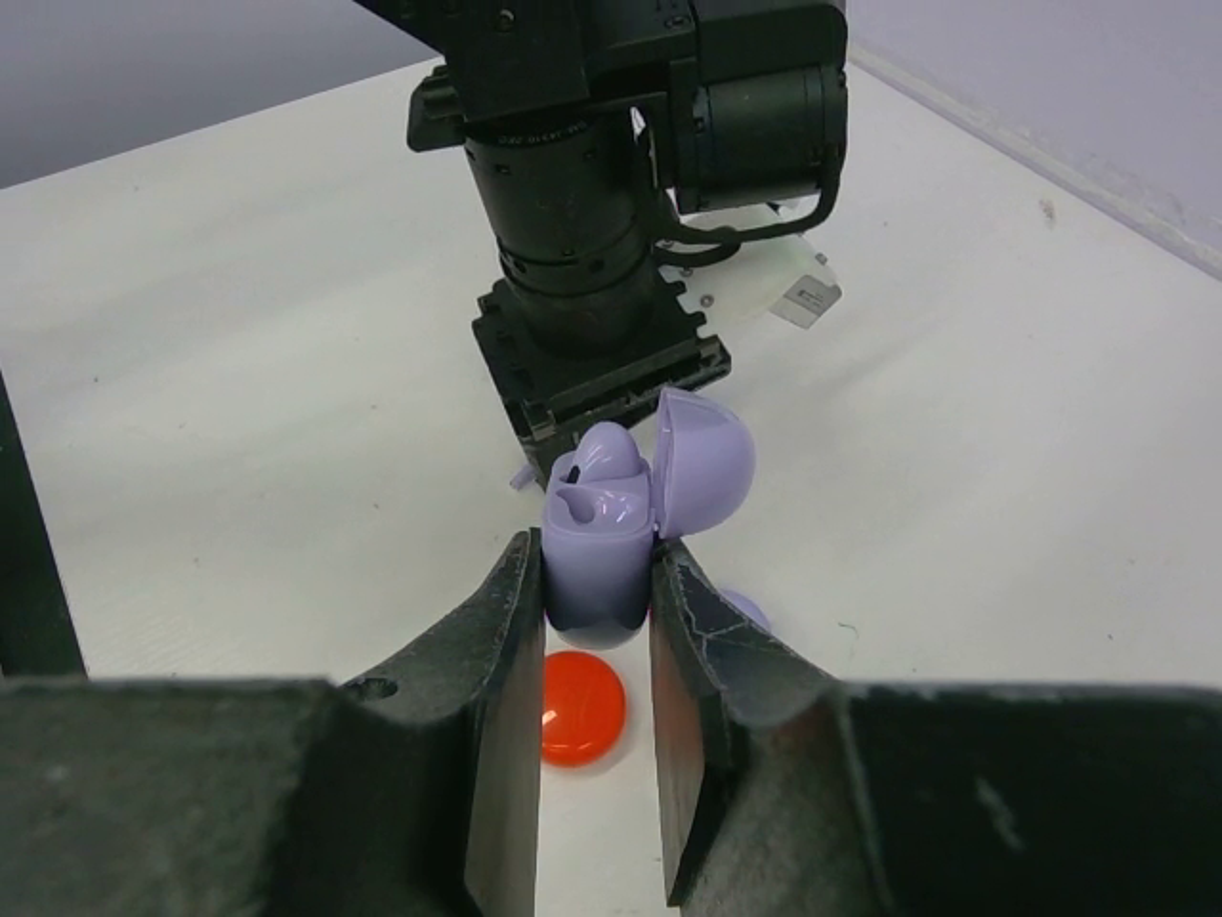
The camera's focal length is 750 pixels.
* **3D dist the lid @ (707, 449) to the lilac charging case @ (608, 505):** 2.2 centimetres.
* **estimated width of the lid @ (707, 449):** 1.8 centimetres.
